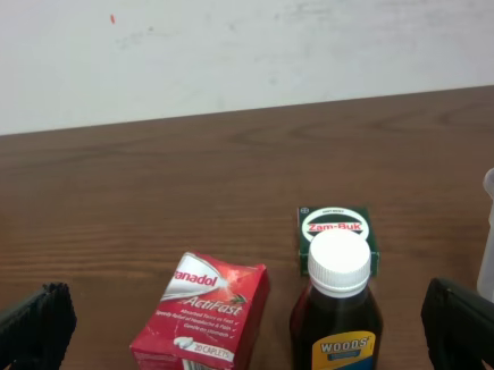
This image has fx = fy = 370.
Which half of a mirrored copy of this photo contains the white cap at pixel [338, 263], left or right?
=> Left.
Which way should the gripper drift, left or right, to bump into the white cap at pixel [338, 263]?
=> Right.
